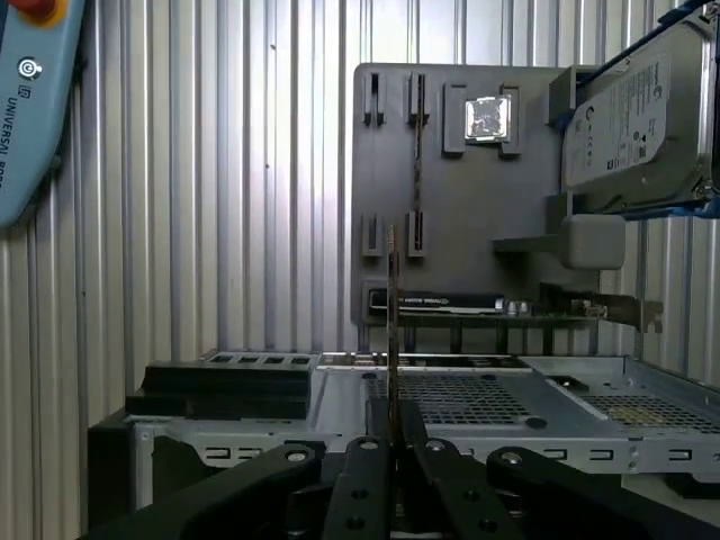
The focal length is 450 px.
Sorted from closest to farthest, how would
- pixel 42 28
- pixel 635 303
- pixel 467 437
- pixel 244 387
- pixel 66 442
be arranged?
pixel 467 437
pixel 244 387
pixel 635 303
pixel 42 28
pixel 66 442

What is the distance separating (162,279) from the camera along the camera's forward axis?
37.0cm

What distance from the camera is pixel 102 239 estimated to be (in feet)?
1.21

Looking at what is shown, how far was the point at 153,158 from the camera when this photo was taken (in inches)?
14.40

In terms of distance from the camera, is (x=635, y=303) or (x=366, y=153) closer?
(x=635, y=303)

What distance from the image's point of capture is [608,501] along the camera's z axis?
86mm

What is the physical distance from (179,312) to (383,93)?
0.24 metres

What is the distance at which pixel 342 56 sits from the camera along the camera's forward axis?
366 mm

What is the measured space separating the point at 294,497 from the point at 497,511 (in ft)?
0.15

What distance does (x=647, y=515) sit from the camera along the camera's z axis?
0.267 ft

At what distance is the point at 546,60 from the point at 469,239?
164mm

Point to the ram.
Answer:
(390, 326)

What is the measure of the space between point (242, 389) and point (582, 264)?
189mm

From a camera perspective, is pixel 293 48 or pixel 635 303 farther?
pixel 293 48

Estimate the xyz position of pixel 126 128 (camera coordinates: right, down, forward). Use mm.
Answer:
(-194, -121, 365)

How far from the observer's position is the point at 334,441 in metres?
0.20

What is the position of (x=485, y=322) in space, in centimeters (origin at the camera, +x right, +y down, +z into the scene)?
(10.4, 3.9, 37.3)

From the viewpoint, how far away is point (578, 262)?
0.23 metres
